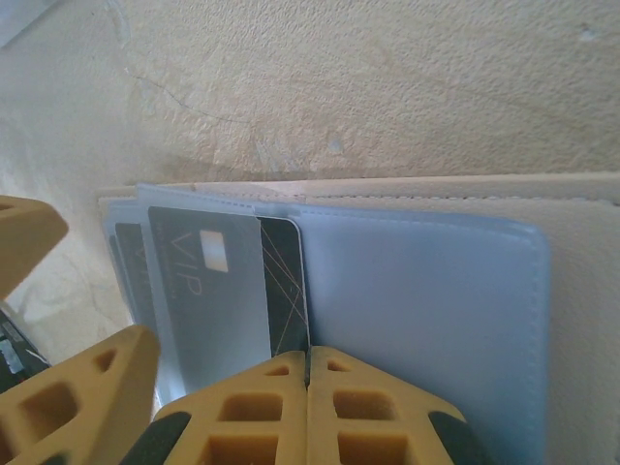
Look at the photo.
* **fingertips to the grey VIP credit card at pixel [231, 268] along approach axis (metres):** 0.017
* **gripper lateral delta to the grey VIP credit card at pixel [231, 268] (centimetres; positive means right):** -2.1
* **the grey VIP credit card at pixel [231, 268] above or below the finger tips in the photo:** above
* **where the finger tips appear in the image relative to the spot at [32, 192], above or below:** below
